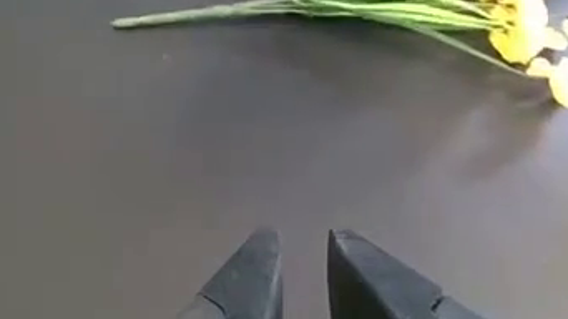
Checking: how far is the spot at pixel 185,155 from my camera right now? Measure in m. Reply in plain English. Roughly 0.287 m from the viewpoint.
What's the range from the camera to the spot at pixel 316,296? Measure in m. Reply in plain English. Somewhere near 0.256 m.
What depth would a depth sensor at the camera report for the spot at pixel 281,200? Measure in m. Reply in plain English. Close to 0.280 m.
